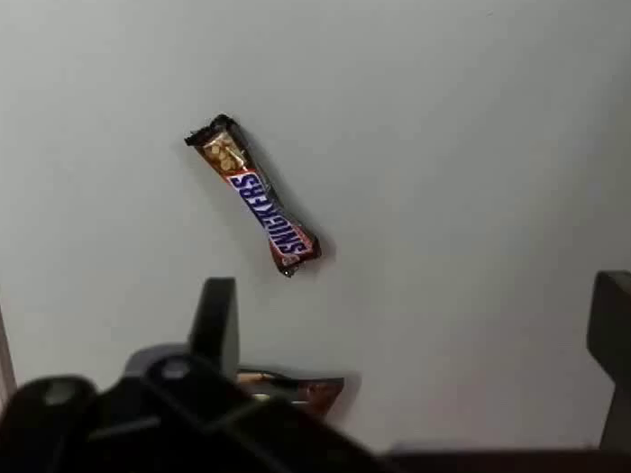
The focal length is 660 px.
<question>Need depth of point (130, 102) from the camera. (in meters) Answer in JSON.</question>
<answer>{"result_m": 0.453}</answer>
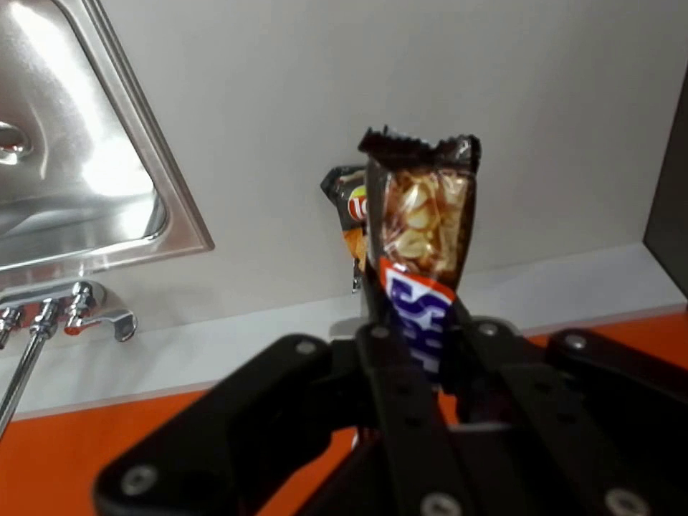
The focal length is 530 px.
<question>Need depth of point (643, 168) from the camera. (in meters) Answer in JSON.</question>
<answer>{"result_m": 0.608}</answer>
